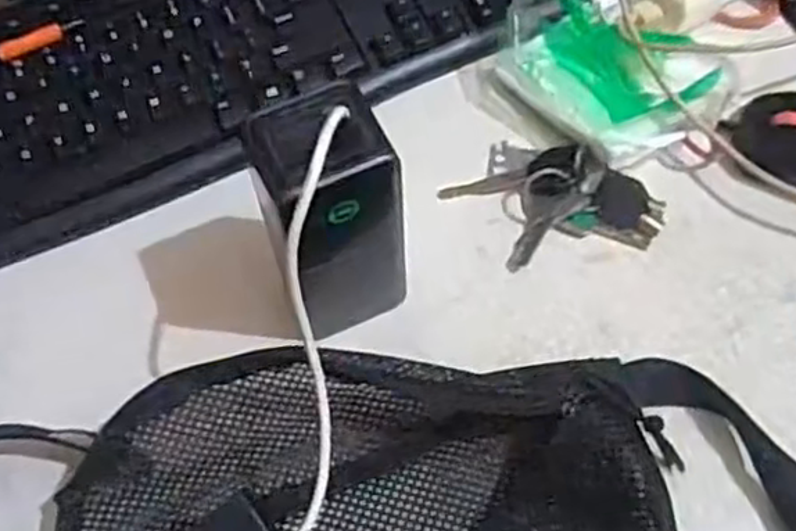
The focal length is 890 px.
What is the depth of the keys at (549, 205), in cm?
47.0
